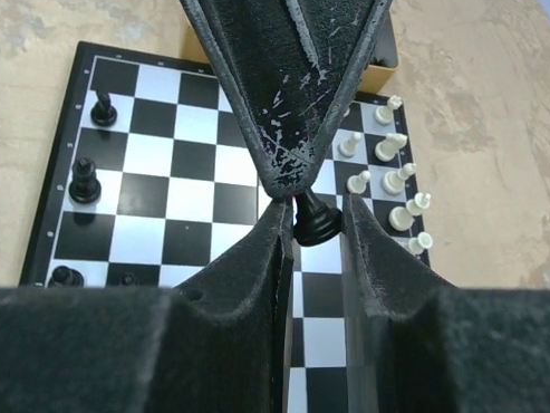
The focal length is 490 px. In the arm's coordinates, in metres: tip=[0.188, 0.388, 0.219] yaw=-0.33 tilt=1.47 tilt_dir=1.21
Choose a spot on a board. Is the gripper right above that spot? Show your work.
Board: at (183, 201)
Going straight down, the gripper lands at: (211, 338)
Error right in the image ≈ -0.033 m
Error up in the image ≈ 0.085 m
Image right, in the arm's axes = (cos(yaw), sin(yaw)) = (cos(-0.33), sin(-0.33)) = (0.946, -0.324)
Image up, in the arm's axes = (-sin(yaw), cos(yaw)) = (0.324, 0.946)
Move = error right · image right + error up · image up = -0.033 · (0.946, -0.324) + 0.085 · (0.324, 0.946) = (-0.004, 0.091) m
Target = tip + move = (0.188, 0.388) + (-0.004, 0.091) = (0.184, 0.479) m
Length of the move = √((-0.004)² + 0.091²) = 0.091 m
Lined up (within 0.02 m)? 0.091 ≥ 0.02, so no
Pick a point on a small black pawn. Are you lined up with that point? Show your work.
Small black pawn: at (318, 226)
Going straight down, the gripper lands at: (211, 338)
Error right in the image ≈ -0.004 m
Error up in the image ≈ -0.013 m, ignoring height (the point only appears above the landing spot because of the viewpoint)
Image right, in the arm's axes = (cos(yaw), sin(yaw)) = (cos(-0.33), sin(-0.33)) = (0.946, -0.324)
Image up, in the arm's axes = (-sin(yaw), cos(yaw)) = (0.324, 0.946)
Move = error right · image right + error up · image up = -0.004 · (0.946, -0.324) + (-0.013) · (0.324, 0.946) = (-0.008, -0.011) m
Target = tip + move = (0.188, 0.388) + (-0.008, -0.011) = (0.180, 0.377) m
Length of the move = √((-0.008)² + (-0.011)²) = 0.014 m
Lined up (within 0.02 m)? 0.014 < 0.02, so yes
